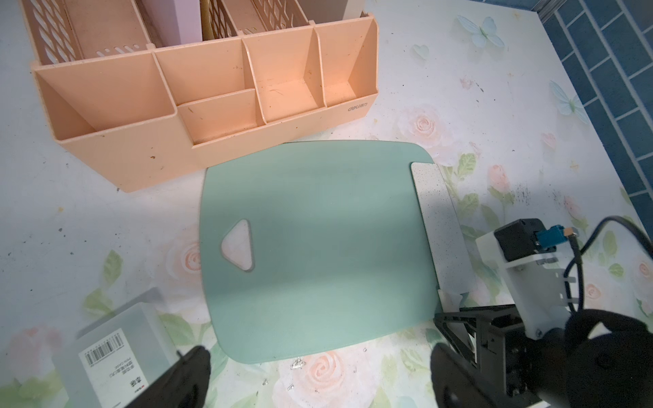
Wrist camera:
Along where the gripper points, the separation between its tips and the orange file organiser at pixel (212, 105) is 192 mm.
The distance from the fingertips to the cutting board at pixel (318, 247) is 187 mm.
The left-right offset of the translucent sleeve with respect to the end effector is 179 mm to the left.
To line the gripper up with the orange file organiser, it needs to move 111 mm to the left.
For pointing at the orange file organiser, the required shift in the wrist image is up.
For the arm to point straight at the translucent sleeve, its up/down shift in the gripper's own frame is 100 mm down.
The lateral correction needed for the knife is to the right.
The forward offset of the translucent sleeve from the gripper's fingertips along the tool axis is 62 mm.
